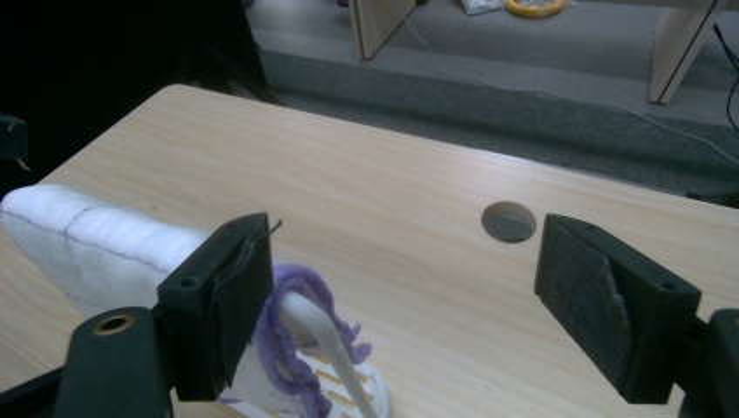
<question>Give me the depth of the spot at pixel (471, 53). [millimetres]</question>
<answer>Maybe 1649 mm.</answer>
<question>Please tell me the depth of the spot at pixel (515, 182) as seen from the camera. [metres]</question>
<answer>I'd estimate 0.384 m.</answer>
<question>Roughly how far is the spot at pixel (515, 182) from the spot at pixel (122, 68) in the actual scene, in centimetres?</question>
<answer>Roughly 127.5 cm in a straight line.</answer>
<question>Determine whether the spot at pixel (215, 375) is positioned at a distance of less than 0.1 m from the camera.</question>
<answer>Yes.</answer>
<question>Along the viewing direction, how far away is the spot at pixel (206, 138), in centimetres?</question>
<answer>Its depth is about 49.5 cm.</answer>
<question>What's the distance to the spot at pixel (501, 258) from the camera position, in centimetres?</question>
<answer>Roughly 33.1 cm from the viewpoint.</answer>
